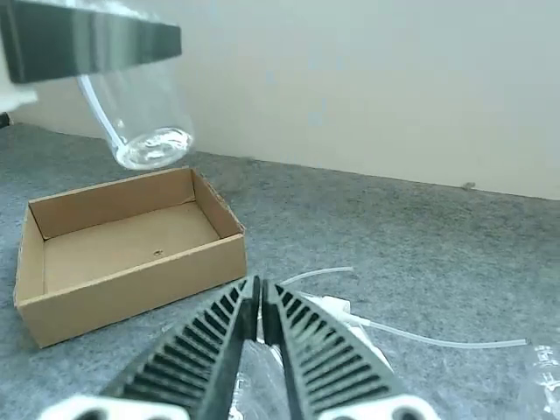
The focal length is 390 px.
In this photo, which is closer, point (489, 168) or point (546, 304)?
point (546, 304)

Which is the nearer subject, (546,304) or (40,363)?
(40,363)

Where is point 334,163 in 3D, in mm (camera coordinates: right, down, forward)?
(55, -59, 486)

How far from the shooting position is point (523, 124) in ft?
1.278

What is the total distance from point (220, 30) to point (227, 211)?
0.248 m

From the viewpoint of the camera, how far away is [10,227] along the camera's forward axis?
40.1 cm

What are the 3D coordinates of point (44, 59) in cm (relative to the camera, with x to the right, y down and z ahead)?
(-7.0, -4.3, 11.2)

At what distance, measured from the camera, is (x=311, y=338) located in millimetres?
98

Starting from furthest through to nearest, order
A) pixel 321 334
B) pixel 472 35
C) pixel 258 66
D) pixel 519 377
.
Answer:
pixel 258 66 > pixel 472 35 > pixel 519 377 > pixel 321 334

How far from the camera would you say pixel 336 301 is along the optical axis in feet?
0.885

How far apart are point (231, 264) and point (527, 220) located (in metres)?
0.283

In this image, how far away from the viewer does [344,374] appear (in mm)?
86

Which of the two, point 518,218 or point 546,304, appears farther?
point 518,218

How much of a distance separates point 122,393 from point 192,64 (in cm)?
48.0

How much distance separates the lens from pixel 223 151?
1.773 feet

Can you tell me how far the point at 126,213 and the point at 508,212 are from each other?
0.382 meters

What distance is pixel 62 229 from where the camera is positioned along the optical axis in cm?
37.6

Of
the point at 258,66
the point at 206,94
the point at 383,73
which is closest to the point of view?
the point at 383,73

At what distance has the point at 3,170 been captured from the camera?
1.707 ft

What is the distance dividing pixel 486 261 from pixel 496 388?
0.410 ft

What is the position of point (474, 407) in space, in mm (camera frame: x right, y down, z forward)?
(104, 111, 223)

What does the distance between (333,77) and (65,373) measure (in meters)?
0.366

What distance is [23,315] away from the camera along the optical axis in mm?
246
